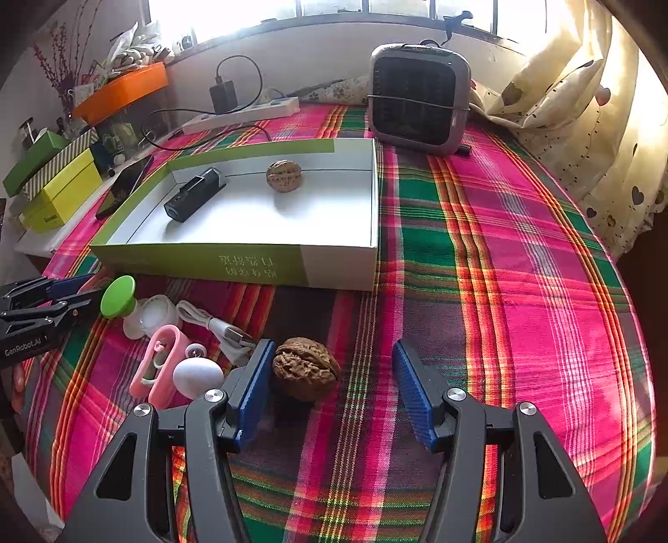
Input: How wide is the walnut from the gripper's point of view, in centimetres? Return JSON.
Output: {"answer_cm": 3.0}
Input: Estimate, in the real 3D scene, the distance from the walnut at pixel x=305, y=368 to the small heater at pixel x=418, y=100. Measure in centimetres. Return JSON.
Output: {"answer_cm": 27.4}
